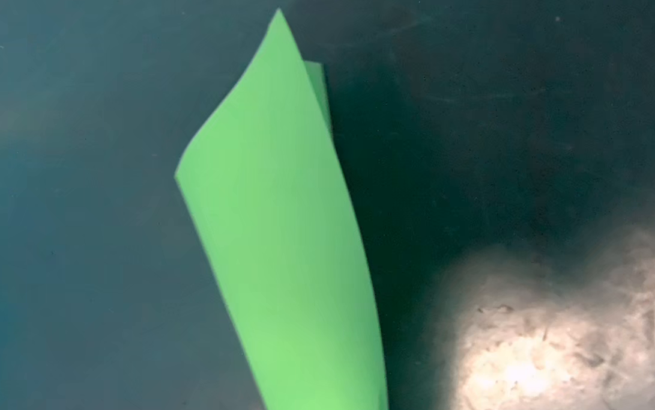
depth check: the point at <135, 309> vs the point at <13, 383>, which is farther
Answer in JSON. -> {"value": "point at <13, 383>"}
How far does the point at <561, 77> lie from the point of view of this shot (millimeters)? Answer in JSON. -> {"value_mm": 104}
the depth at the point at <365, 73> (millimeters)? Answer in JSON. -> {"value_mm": 132}
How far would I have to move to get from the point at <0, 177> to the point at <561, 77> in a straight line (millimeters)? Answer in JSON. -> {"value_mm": 287}
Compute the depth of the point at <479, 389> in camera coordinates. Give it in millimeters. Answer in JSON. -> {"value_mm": 133}
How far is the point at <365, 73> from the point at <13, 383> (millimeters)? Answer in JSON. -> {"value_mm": 321}
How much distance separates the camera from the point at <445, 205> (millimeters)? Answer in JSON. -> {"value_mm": 127}
